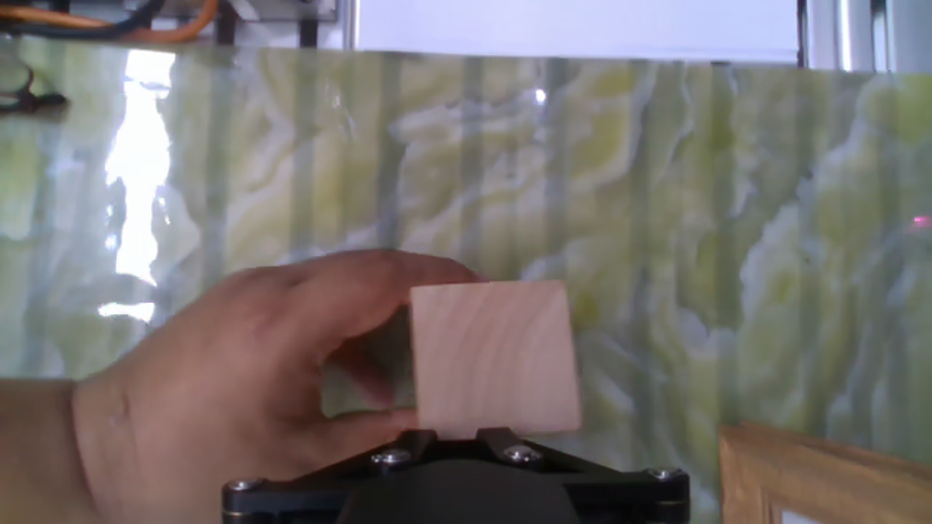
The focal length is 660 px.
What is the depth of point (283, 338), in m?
0.194
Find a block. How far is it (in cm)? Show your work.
Position in the image: (490, 326)
Endpoints: (414, 365), (574, 355)
Size in pixels = √((574 - 414)² + (365 - 355)²) = 160 px
Real size ≈ 4.7 cm
Distance from the camera = focal length × real size / size in pixels = 660 × 4.7 / 160 = 19.4 cm
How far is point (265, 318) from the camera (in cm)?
19.4
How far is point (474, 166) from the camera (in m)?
0.313
